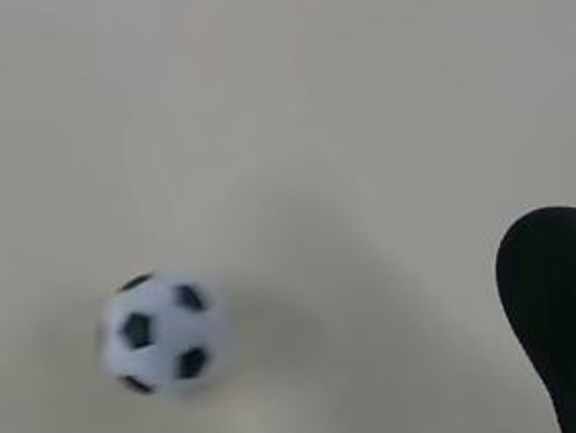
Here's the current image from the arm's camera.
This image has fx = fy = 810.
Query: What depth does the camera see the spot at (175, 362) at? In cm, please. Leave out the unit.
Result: 13.9
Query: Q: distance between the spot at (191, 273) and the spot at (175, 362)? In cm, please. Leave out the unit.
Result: 2.1
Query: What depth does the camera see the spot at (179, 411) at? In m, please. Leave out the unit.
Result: 0.135
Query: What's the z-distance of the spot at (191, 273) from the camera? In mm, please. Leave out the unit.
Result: 154
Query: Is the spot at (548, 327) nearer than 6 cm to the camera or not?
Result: no
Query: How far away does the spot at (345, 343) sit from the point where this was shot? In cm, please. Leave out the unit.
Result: 14.5
